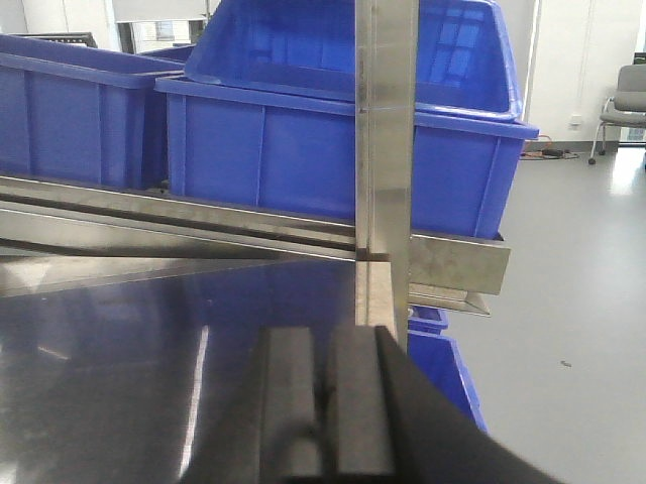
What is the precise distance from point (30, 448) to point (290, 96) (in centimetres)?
44.4

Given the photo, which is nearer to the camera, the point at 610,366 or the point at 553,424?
the point at 553,424

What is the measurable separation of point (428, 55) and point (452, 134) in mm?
331

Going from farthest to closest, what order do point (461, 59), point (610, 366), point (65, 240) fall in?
point (610, 366)
point (461, 59)
point (65, 240)

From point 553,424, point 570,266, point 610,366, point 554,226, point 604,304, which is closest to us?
point 553,424

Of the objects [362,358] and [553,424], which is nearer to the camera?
[362,358]

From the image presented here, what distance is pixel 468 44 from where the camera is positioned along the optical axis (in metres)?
0.852

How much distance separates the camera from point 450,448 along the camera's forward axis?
7.3cm

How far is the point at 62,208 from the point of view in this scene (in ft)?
2.110

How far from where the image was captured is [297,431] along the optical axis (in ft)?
0.274

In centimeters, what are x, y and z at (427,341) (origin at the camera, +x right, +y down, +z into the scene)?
(23.6, 26.2, 113.1)

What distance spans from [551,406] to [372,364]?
157.5 centimetres

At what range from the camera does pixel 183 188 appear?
2.171ft

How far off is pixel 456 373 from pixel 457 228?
0.508 meters

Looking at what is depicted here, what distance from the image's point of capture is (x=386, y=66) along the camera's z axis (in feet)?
1.700

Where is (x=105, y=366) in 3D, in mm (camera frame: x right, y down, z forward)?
(-164, 106, 379)

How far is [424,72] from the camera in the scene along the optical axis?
908mm

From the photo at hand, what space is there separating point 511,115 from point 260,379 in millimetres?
589

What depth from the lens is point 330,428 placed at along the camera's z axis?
85mm

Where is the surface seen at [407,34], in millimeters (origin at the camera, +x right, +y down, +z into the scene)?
(85, -192, 505)

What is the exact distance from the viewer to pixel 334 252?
60.8 centimetres

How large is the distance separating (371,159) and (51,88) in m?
0.411

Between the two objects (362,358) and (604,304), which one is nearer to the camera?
(362,358)
